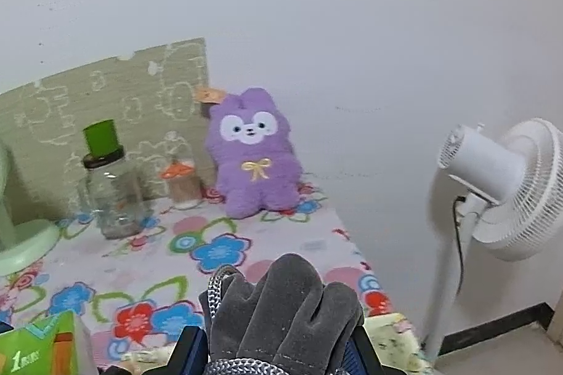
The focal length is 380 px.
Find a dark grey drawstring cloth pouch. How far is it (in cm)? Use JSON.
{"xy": [277, 334], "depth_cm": 10.4}
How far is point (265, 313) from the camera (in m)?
0.108
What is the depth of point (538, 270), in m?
1.017
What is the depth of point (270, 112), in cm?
60.5
